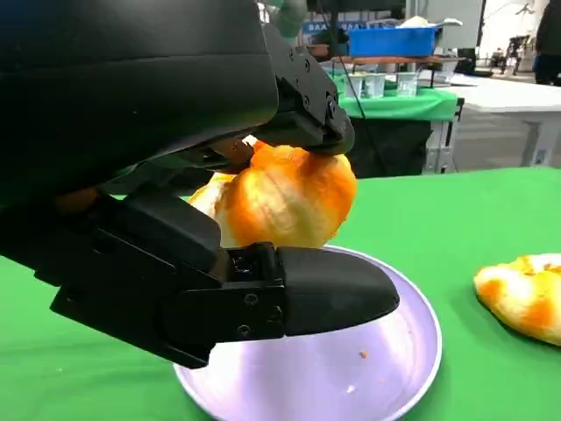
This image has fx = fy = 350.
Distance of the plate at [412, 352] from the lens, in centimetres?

24.9

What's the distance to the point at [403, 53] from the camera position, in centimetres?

94.5

